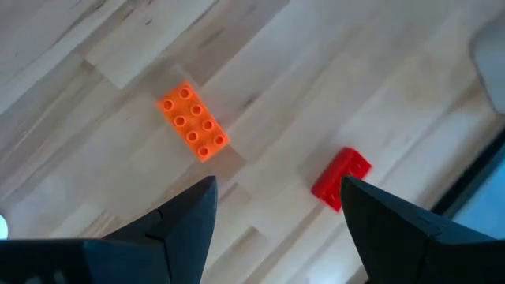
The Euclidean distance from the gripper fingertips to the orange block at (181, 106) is 5.2 inches.
